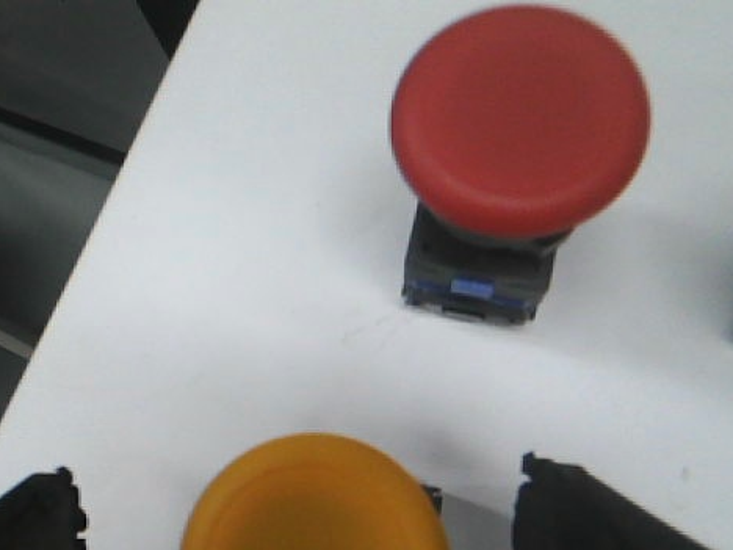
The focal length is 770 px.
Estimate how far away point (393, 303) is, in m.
0.19
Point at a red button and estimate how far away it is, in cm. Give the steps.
Pixel: (522, 105)
Edge pixels: (392, 122), (649, 122)
Size in pixels = 649 − 392 = 257 px
True size ≈ 3.7 cm
Distance = focal length × true size ÷ size in pixels = 770 × 3.7 ÷ 257 = 11.1 cm
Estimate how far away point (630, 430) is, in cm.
17.5
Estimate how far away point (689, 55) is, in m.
0.19
